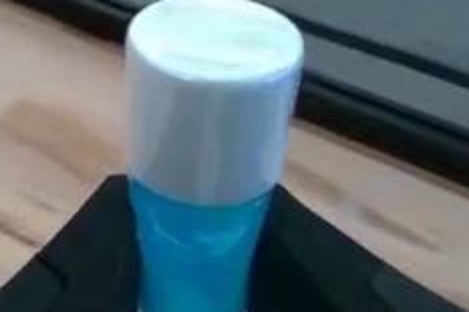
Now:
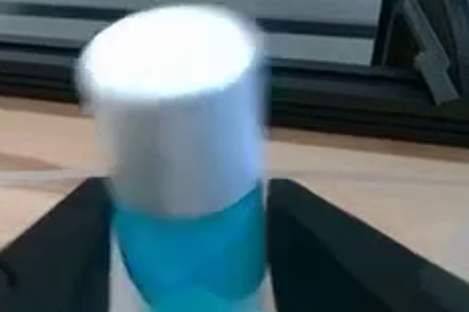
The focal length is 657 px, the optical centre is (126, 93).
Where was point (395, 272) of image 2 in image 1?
on the gripper
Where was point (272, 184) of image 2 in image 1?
on the gripper
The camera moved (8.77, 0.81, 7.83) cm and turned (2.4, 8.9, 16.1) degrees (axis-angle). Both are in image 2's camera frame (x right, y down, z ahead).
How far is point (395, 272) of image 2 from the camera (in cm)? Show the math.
Same point in image 1: it moves with the camera, so can't triangulate
Depth by eye ≈ 7.1 cm
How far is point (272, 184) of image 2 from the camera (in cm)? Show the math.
Same point in image 1: it moves with the camera, so can't triangulate
Depth by eye ≈ 10.2 cm
